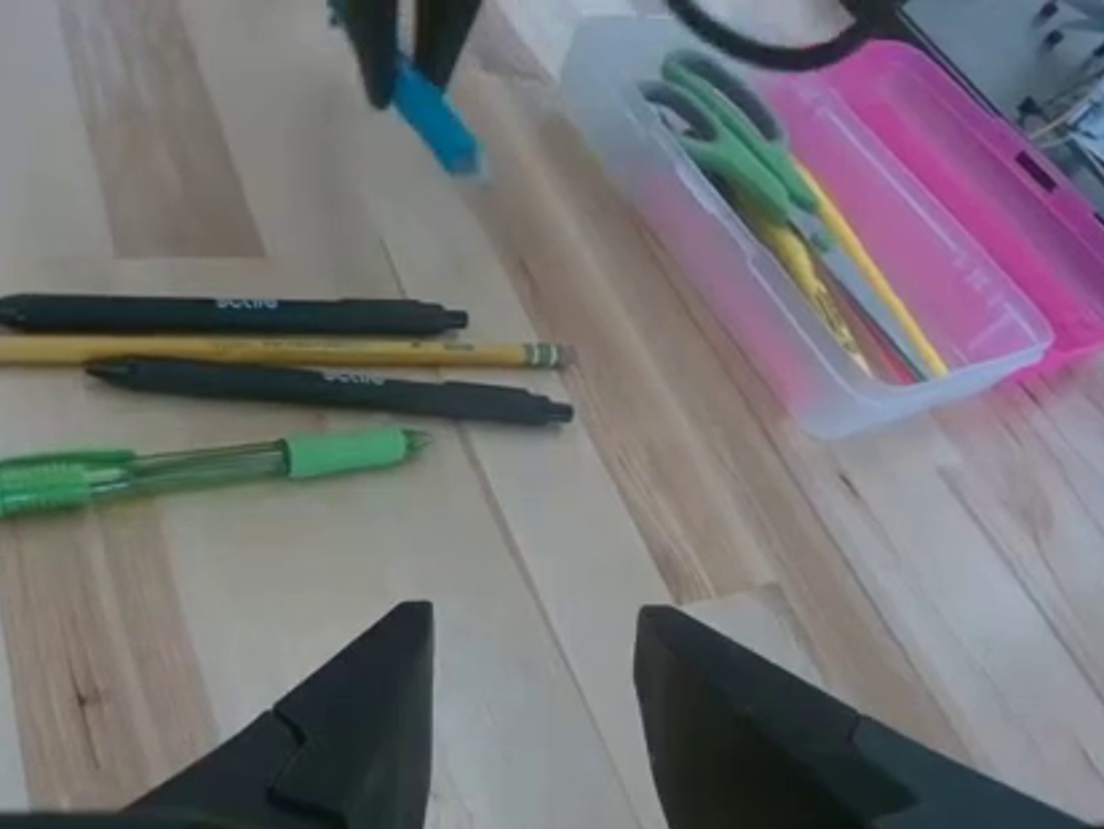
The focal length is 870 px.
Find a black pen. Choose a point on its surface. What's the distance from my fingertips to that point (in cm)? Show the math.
Where the fingertips would meet: at (540, 637), depth ≈ 10.9 cm
Black pen: at (196, 378), depth ≈ 24.0 cm
Forward = object depth − fingertip depth = 24.0 − 10.9 = 13.1 cm
Right of the fingertips ≈ -8.2 cm
Down from the fingertips ≈ -4.9 cm
Distance = √(forward² + right² + down²) = √(13.1² + (-8.2)² + (-4.9)²) = 16.2 cm
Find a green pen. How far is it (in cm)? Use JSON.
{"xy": [60, 480], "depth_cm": 20.8}
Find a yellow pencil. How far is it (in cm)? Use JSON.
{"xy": [6, 348], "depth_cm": 22.6}
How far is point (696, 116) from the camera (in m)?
0.391
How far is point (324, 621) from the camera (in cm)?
22.1
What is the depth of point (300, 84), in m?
0.341
